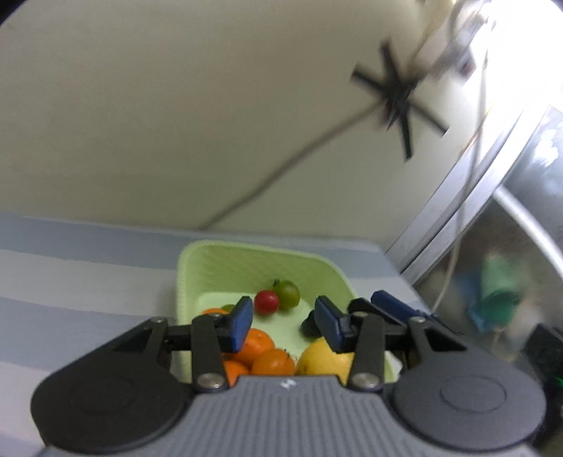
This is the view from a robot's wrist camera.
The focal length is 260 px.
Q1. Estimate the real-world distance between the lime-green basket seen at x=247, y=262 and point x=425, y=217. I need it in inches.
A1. 17.0 in

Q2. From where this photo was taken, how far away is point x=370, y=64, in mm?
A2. 251 mm

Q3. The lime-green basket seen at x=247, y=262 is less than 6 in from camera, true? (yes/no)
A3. no

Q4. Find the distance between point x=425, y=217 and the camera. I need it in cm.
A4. 51.5 cm

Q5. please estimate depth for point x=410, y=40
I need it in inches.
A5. 9.2 in

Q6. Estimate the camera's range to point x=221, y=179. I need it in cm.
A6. 30.0 cm

